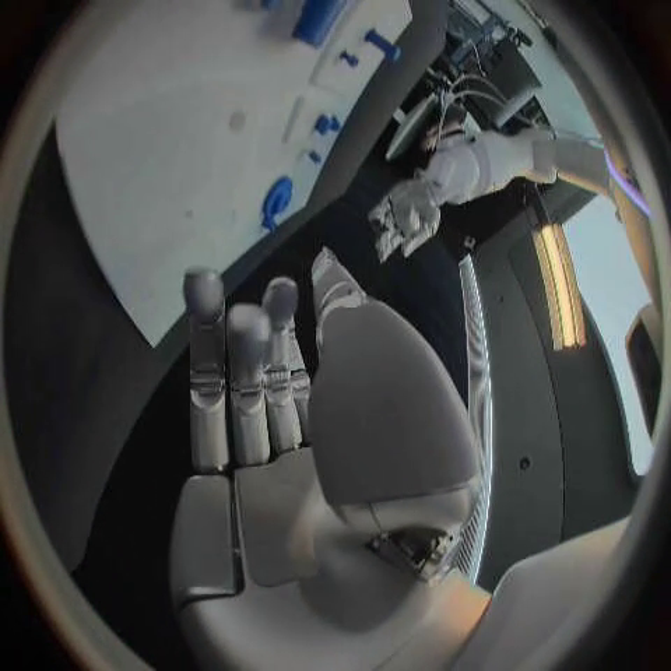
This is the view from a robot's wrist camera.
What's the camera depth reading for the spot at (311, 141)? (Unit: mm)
~224mm.
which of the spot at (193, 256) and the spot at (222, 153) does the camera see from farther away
The spot at (193, 256).
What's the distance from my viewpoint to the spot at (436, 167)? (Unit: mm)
~243mm.
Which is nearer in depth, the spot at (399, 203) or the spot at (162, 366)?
The spot at (162, 366).
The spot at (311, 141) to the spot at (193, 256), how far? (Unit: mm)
~208mm.
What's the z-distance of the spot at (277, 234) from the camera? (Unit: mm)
~381mm.
